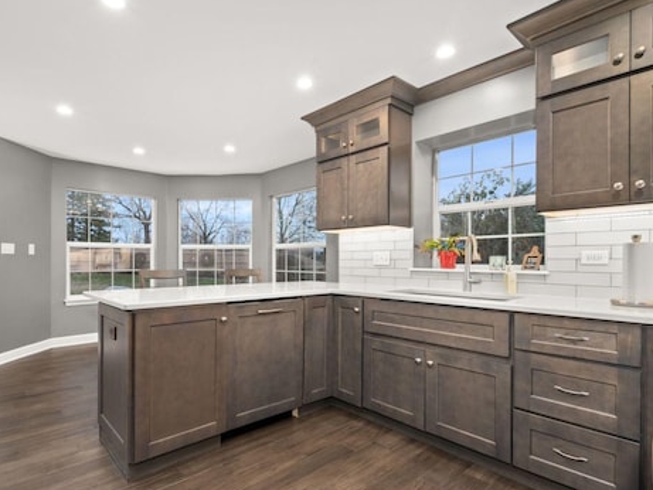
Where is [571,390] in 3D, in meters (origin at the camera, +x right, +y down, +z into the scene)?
(1.15, 0.70, 1.85)

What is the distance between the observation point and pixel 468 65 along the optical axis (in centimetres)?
281

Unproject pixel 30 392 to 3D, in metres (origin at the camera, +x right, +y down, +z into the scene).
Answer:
(-2.56, 1.28, 2.89)

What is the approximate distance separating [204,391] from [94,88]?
255 cm

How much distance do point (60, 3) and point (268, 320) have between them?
2142mm

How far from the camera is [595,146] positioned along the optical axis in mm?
2161

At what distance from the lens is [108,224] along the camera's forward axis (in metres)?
5.19

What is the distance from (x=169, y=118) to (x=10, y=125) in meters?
1.66

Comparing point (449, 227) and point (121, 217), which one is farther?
point (121, 217)

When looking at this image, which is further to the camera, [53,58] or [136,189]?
[136,189]

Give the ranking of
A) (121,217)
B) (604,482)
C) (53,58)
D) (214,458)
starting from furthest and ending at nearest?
(121,217) → (53,58) → (214,458) → (604,482)

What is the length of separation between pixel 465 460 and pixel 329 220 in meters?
2.11

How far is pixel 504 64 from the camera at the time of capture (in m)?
2.73

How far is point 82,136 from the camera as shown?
3937 mm

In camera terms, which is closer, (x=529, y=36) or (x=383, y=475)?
(x=383, y=475)

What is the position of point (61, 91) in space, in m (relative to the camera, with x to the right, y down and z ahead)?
(-2.17, -1.25, 2.89)

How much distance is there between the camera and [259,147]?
453cm

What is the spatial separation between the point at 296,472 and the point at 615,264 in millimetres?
2164

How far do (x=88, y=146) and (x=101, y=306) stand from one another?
3049 mm

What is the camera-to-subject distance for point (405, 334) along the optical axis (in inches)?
95.4

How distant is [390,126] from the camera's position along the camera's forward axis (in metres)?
3.10

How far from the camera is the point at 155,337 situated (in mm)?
1865

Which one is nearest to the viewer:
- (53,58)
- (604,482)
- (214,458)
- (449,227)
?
(604,482)
